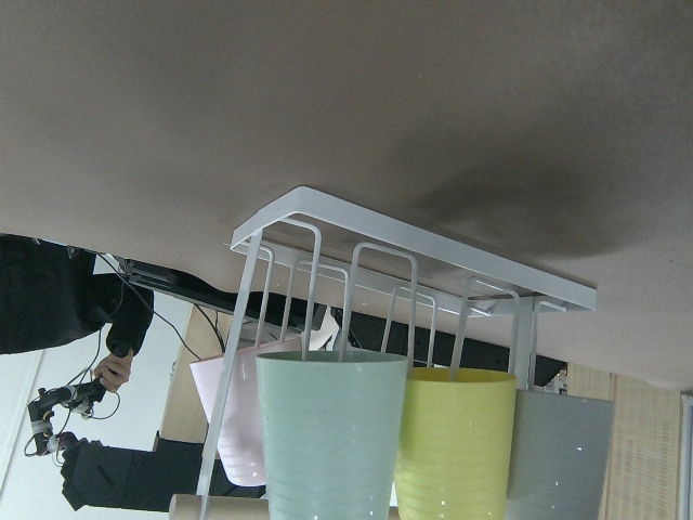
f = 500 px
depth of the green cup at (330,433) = 221 millimetres
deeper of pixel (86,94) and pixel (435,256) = pixel (435,256)
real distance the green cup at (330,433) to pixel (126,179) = 190 millimetres
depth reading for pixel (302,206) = 252 millimetres
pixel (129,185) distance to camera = 307 millimetres
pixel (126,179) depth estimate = 296 millimetres
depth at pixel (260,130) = 204 millimetres
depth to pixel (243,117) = 195 millimetres
